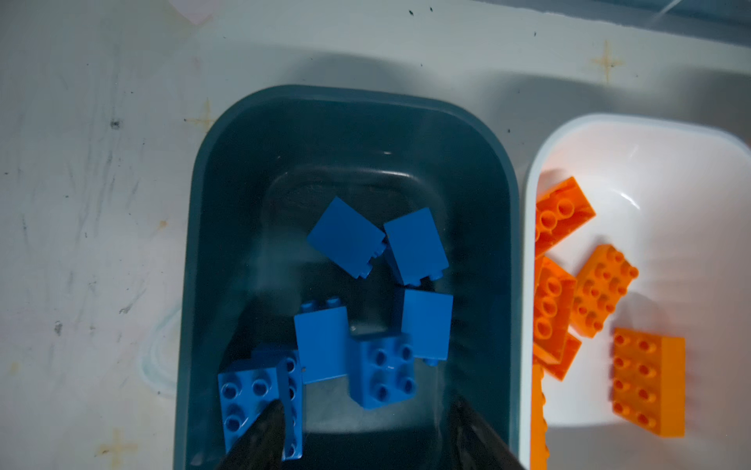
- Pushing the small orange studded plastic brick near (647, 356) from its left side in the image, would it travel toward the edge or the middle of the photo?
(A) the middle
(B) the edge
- B
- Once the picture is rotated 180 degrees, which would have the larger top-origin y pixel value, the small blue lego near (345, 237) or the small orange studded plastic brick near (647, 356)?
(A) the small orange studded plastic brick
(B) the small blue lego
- B
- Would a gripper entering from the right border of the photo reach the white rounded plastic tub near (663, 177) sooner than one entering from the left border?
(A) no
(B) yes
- B
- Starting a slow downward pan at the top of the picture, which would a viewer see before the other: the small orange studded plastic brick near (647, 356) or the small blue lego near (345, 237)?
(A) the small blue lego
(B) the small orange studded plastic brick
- A
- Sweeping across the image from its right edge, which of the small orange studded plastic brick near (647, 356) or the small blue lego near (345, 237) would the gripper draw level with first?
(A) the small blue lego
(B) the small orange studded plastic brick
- B
